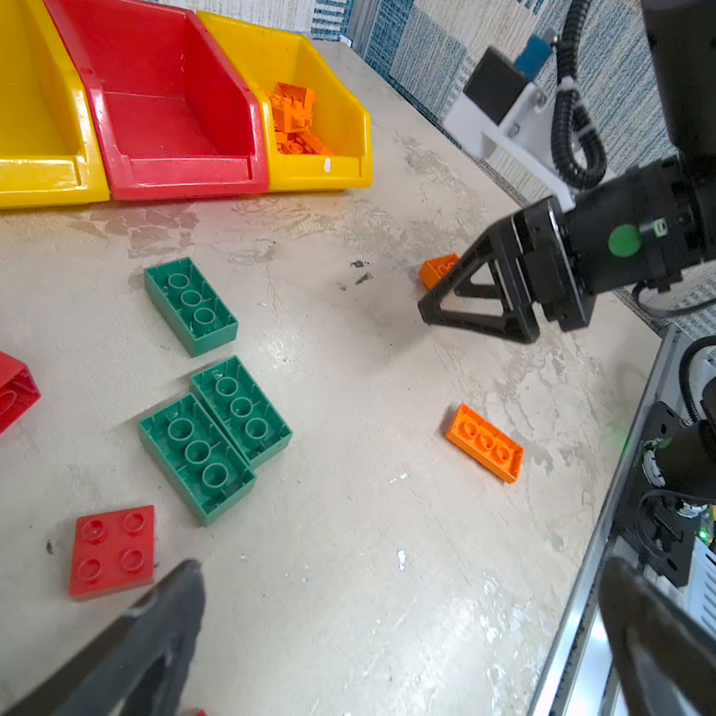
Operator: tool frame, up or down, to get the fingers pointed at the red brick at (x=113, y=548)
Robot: down
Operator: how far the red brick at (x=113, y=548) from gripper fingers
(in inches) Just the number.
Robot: 6.7
